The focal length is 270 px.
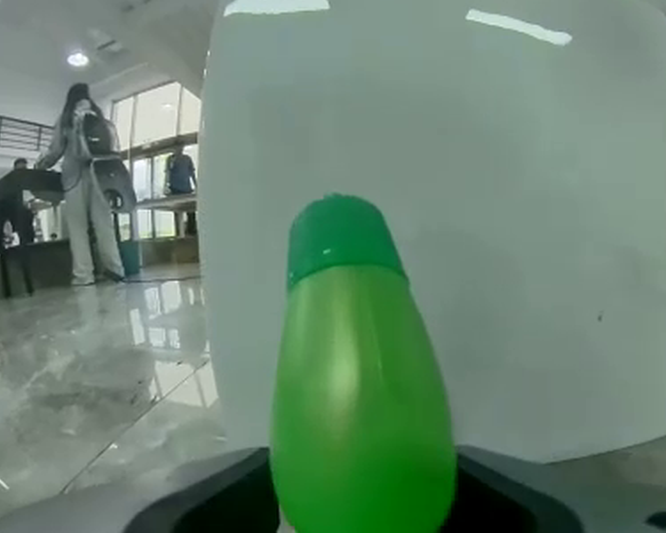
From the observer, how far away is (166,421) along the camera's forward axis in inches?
11.63

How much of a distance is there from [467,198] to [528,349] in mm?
134

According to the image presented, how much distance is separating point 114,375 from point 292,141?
1.729 feet

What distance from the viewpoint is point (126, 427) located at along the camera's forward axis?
0.274 meters

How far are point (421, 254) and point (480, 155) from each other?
8.7cm

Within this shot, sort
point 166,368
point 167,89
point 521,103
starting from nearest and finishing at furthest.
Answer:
point 521,103 → point 166,368 → point 167,89

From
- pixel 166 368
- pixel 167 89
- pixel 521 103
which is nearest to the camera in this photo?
pixel 521 103

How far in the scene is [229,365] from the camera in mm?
215

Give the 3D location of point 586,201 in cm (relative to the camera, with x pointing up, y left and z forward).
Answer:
(6.3, -20.5, 16.9)

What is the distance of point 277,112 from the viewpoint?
0.617 feet

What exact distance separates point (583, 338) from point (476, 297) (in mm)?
117

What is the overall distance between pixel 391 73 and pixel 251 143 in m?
0.112

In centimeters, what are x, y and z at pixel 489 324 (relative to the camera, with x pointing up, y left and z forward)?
(-4.3, -12.3, 18.8)

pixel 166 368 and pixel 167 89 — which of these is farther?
pixel 167 89

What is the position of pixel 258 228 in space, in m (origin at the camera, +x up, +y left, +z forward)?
(0.029, 0.056, 0.202)

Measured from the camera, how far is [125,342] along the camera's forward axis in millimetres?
587

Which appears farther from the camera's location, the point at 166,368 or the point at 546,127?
the point at 166,368

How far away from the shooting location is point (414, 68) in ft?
0.567

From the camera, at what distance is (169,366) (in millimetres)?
462

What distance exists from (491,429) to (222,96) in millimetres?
363

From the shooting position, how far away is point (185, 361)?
0.487m

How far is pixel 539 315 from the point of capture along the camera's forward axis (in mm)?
181

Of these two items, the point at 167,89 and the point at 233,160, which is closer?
the point at 233,160
